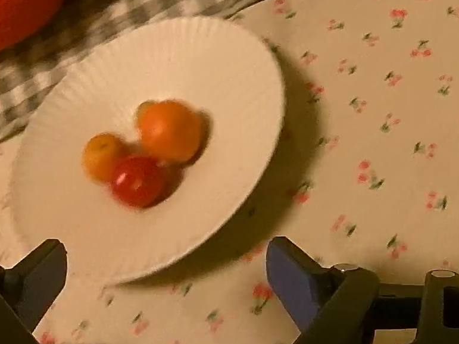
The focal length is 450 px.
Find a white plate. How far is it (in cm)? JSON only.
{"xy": [214, 65], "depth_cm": 31.3}
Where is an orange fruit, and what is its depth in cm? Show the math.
Location: (171, 127)
Opposite edges: (139, 131), (203, 131)
Apparent size = 203 - 139 = 64 px
Real size ≈ 4.2 cm
Distance from the camera = focal length · real size / apparent size = 450 · 4.2 / 64 = 29.5 cm
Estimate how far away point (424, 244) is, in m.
0.199
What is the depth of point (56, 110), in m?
0.360
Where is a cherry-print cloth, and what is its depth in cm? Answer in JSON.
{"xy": [446, 133], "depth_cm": 22.5}
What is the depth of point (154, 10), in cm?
37.7
